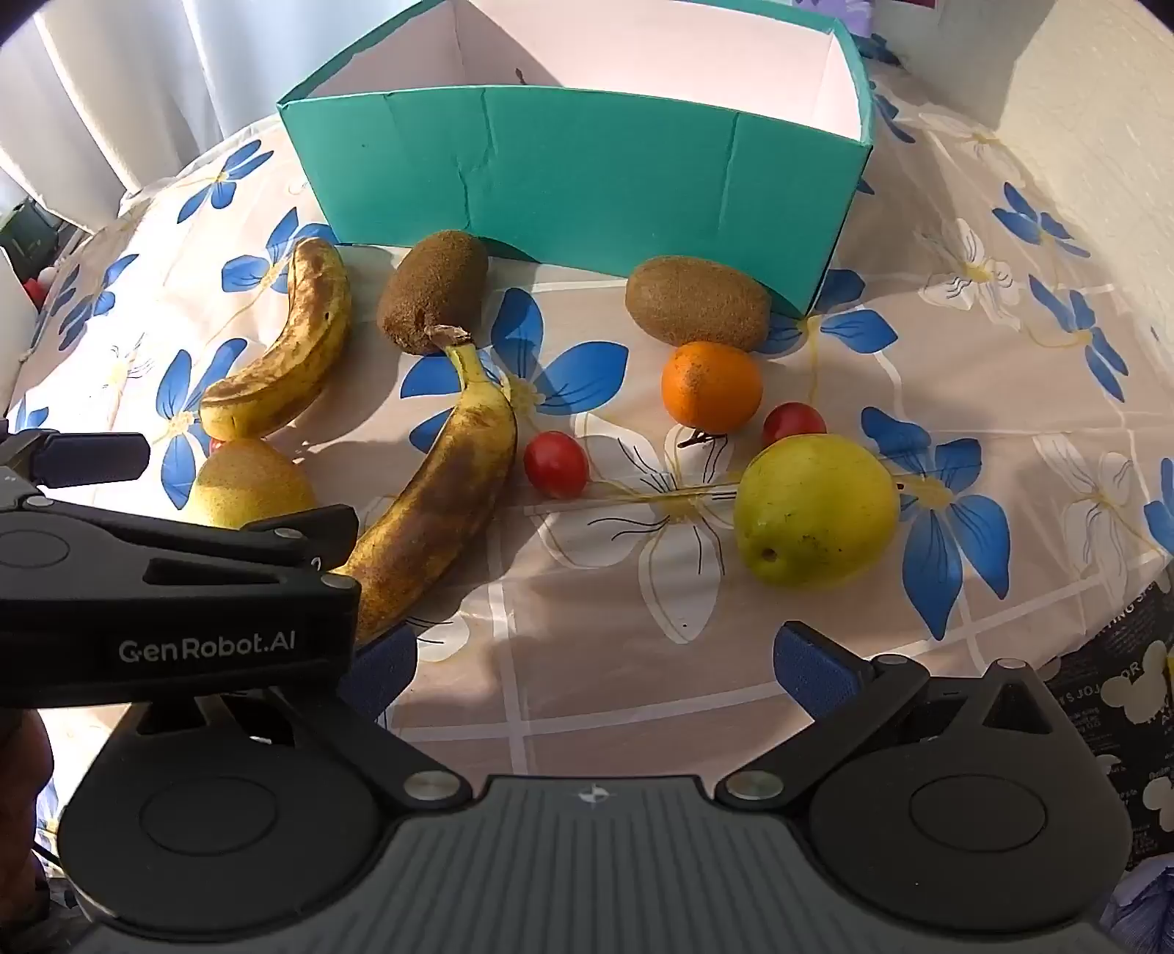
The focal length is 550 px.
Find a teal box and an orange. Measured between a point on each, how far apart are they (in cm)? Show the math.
Teal box: at (587, 169), depth ≈ 21.0 cm
Orange: at (709, 386), depth ≈ 20.7 cm
Gap in the image plane ≈ 11.1 cm
Depth gap = 21.0 - 20.7 = 0.3 cm
Total distance = √(gap in the image plane² + depth gap²) = √(11.1² + 0.3²) = 11.1 cm
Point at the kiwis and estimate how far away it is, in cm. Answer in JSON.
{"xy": [697, 301], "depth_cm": 22.4}
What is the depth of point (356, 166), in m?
0.230
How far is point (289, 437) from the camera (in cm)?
24.3
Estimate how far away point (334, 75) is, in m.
0.221
